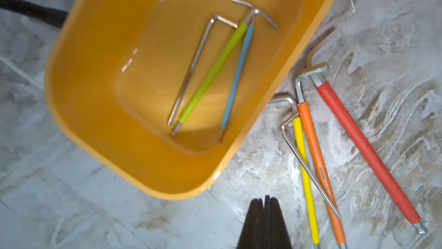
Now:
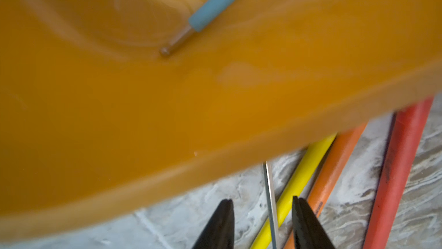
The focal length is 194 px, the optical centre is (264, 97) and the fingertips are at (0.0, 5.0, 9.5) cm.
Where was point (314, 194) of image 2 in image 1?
[315, 165]
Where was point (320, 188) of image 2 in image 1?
[317, 163]
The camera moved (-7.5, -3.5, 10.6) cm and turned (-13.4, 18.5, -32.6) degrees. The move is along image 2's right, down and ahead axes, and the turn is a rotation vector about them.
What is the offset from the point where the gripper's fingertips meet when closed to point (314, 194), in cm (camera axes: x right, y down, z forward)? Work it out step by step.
In image 1: (315, 165)
Lens distortion: small
Without the rotation = (315, 165) rotated by (13.4, -18.5, 32.6) degrees = (224, 117)
Shift in x = 224 − 314 = -90 px
Pixels from centre = 224 − 264 = -40 px
Depth = (focal length × move right − pixels from centre × move ahead) / shift = (194 × (-7.5) − (-40) × 10.6) / (-90) = (-1455 − (-424)) / (-90) = -1031 / (-90) = 11.5 cm
Right of the camera ≈ 3.0 cm
Down from the camera ≈ 5.4 cm
From the fingertips = (right, down, depth) − fingertips = (3.0, 5.4, 11.5) − (0.0, 5.0, 9.5) = (3.0, 0.4, 2.0) cm
Between the fingers? no
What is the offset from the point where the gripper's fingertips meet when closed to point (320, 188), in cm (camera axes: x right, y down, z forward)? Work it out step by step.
In image 1: (317, 163)
Lens distortion: small
Without the rotation = (317, 163) rotated by (13.4, -18.5, 32.6) degrees = (226, 117)
Shift in x = 226 − 320 = -94 px
Pixels from centre = 226 − 264 = -38 px
Depth = (focal length × move right − pixels from centre × move ahead) / shift = (194 × (-7.5) − (-38) × 10.6) / (-94) = (-1455 − (-402.8)) / (-94) = -1052.2 / (-94) = 11.2 cm
Right of the camera ≈ 3.3 cm
Down from the camera ≈ 4.9 cm
From the fingertips = (right, down, depth) − fingertips = (3.3, 4.9, 11.2) − (0.0, 5.0, 9.5) = (3.3, -0.1, 1.7) cm
Between the fingers? no
